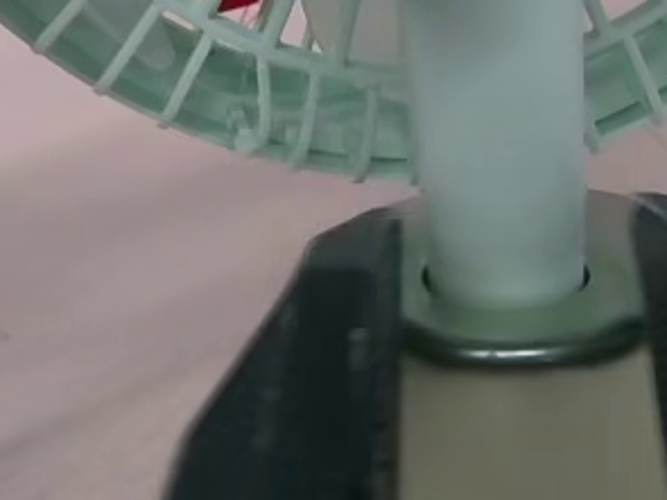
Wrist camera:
What is the depth value of pixel [197, 10], in cm? Round it.
11

Looking from the camera, how much further away is pixel [87, 406] than pixel [636, 354], in cm? Round it.
17

Along the viewing direction, how far away is pixel [573, 272], in cm? Round it.
9

Tell me which of pixel [645, 392] and pixel [272, 30] sits nearer to the lens.
pixel [645, 392]

Calculate the distance from pixel [148, 46] to pixel [636, 354]. [cm] Round it.
7

how far away is pixel [148, 46] from the camera in this shot
[cm] Round it.
11

Estimate how far pixel [272, 30] lies from pixel [197, 10] in the physical scene. [cm] Round it.
1

Pixel [87, 406] is how far from pixel [573, 272], in cm? Round it.
20

